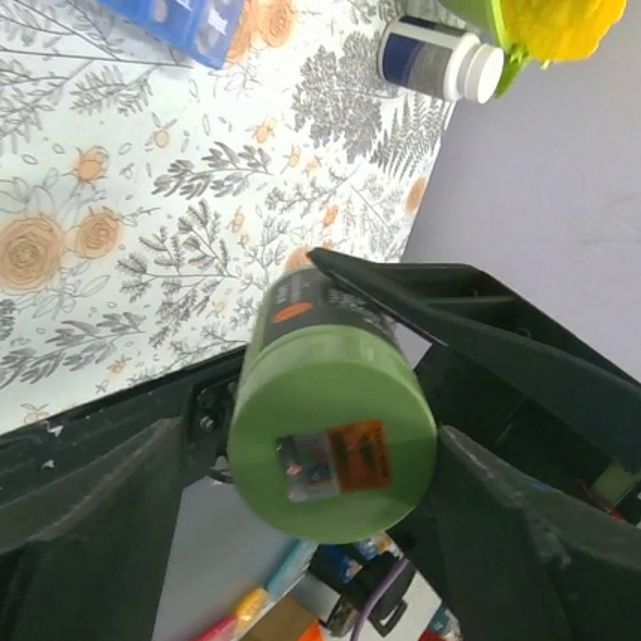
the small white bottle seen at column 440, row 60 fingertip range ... 15.2 inches
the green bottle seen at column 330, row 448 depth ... 5.4 inches
